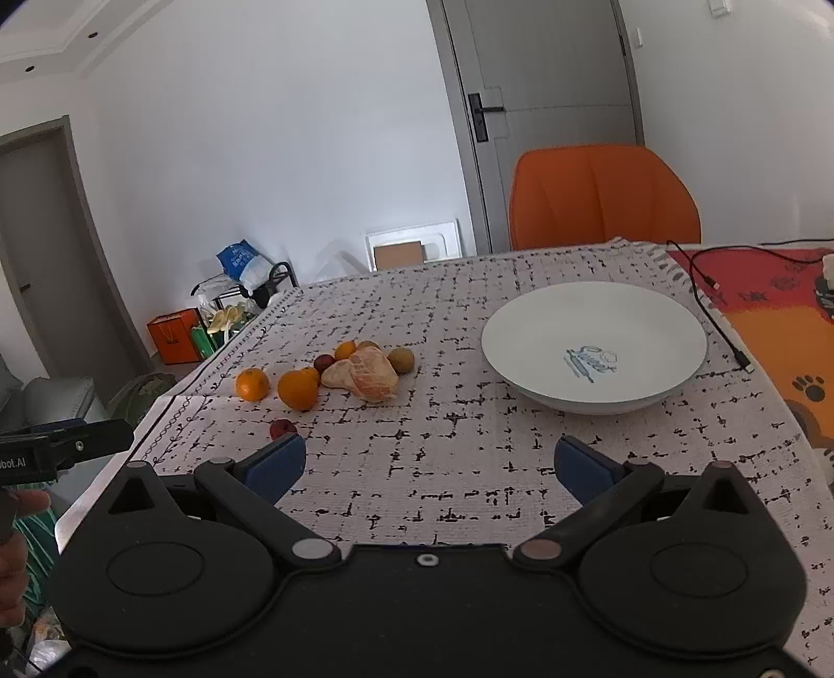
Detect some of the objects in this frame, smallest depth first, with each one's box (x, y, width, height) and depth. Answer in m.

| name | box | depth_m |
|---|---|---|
| black cable | [667, 239, 167, 134] | 0.271 |
| dark red fruit | [269, 419, 29, 21] | 0.321 |
| white plate | [482, 282, 225, 132] | 0.354 |
| orange fruit | [277, 370, 41, 40] | 0.357 |
| orange fruit | [235, 368, 36, 34] | 0.388 |
| orange fruit | [334, 340, 23, 21] | 0.417 |
| orange chair | [509, 145, 192, 105] | 0.805 |
| gray door | [442, 0, 200, 252] | 1.386 |
| white frame | [365, 220, 97, 51] | 1.821 |
| blue plastic bag | [217, 239, 55, 55] | 1.872 |
| brown cardboard box | [373, 241, 51, 30] | 1.883 |
| orange box | [148, 308, 54, 57] | 2.209 |

